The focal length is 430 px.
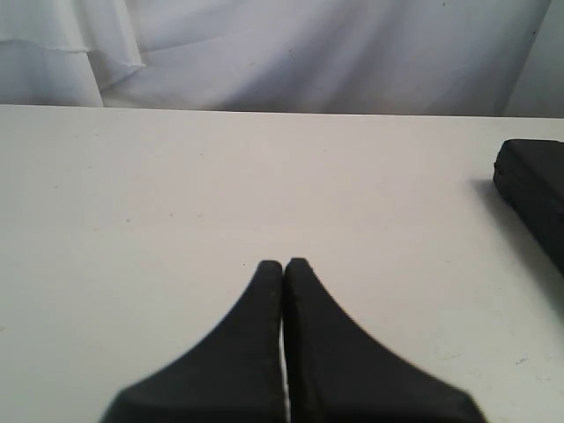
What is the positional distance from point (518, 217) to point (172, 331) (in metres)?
0.364

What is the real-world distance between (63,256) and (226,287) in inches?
6.21

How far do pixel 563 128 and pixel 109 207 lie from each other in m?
0.654

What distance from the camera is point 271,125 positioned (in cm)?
66.0

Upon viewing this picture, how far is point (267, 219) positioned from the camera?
45.0 cm

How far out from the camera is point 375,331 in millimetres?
331

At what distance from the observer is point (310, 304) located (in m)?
0.090

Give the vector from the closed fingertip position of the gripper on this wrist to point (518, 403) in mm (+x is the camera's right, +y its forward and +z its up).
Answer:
(154, 166, -106)

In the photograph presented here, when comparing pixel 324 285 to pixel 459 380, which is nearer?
pixel 459 380

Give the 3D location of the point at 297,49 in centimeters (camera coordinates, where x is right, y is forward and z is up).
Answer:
(3.3, 83.7, 27.3)

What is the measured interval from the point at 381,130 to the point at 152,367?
1.526ft

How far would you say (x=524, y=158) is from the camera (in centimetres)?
44.6

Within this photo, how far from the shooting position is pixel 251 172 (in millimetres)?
535

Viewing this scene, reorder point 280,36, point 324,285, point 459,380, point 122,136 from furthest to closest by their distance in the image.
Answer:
point 280,36, point 122,136, point 324,285, point 459,380

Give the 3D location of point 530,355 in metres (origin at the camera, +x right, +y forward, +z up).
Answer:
(0.181, 0.317, -0.118)

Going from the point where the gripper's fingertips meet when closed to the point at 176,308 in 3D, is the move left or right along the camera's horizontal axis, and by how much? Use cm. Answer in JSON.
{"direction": "left", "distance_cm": 8.5}

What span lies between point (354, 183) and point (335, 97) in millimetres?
424

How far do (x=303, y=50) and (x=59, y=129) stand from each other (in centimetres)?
45.6

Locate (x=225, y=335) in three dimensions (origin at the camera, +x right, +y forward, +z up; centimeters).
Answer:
(-1.0, 7.7, -2.5)

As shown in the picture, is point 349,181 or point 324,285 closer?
point 324,285

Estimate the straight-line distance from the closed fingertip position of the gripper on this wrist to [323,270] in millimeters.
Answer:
273

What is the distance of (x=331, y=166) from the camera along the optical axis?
0.547 m

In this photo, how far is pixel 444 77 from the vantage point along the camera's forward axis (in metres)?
0.878

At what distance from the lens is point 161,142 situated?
606 millimetres

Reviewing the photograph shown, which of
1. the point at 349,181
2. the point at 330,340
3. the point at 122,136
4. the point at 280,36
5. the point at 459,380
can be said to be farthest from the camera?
the point at 280,36

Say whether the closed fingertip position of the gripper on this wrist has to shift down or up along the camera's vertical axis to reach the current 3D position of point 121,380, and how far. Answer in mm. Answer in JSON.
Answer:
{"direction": "down", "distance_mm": 95}

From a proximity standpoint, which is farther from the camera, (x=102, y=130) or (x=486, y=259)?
(x=102, y=130)
